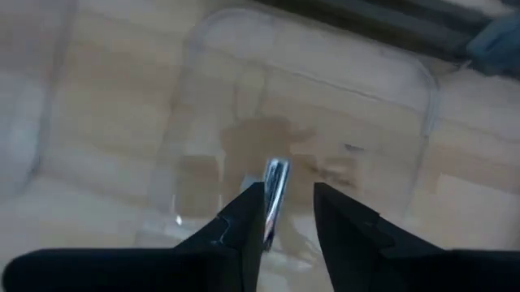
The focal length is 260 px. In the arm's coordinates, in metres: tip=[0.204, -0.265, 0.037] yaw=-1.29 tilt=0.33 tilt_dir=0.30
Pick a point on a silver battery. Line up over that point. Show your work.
Silver battery: pixel (275, 195)
Going straight down, the gripper lands at: (281, 178)
Error right in the picture: about -0.003 m
Error up in the picture: about -0.008 m
Picture right, in the arm's axes = (cos(yaw), sin(yaw)) = (cos(-1.29), sin(-1.29)) = (0.277, -0.961)
Picture up, in the arm's axes = (-sin(yaw), cos(yaw)) = (0.961, 0.277)
Move = error right * picture right + error up * picture up = -0.003 * (0.277, -0.961) + (-0.008) * (0.961, 0.277) = (-0.009, 0.001) m
Target = tip + move = (0.204, -0.265) + (-0.009, 0.001) = (0.195, -0.264) m
Length of the move = sqrt((-0.009)^2 + 0.001^2) = 0.009 m
Lined up to begin with (within 0.02 m)? 0.009 < 0.02, so yes
